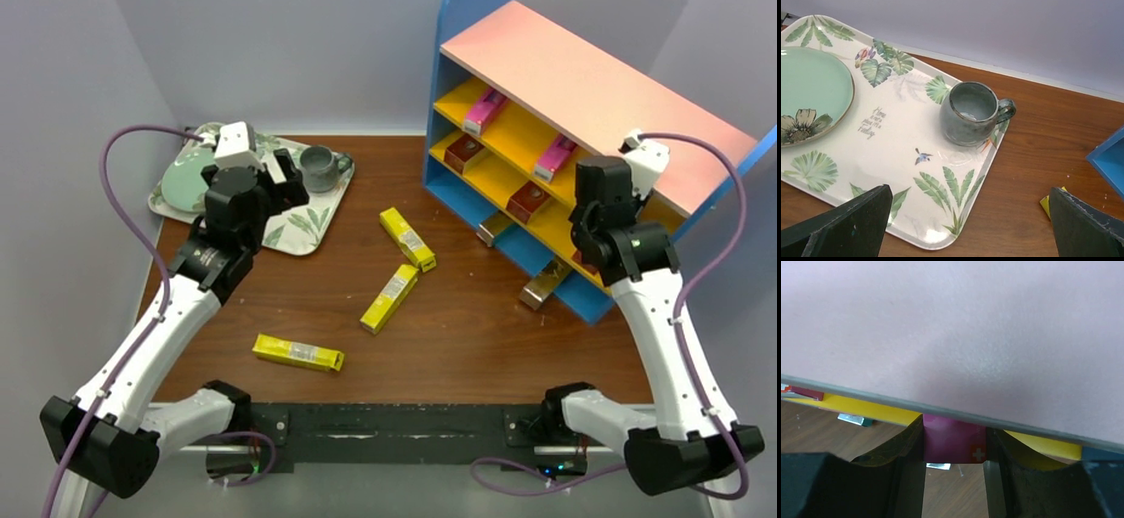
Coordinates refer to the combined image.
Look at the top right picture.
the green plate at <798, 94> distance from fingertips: 17 inches
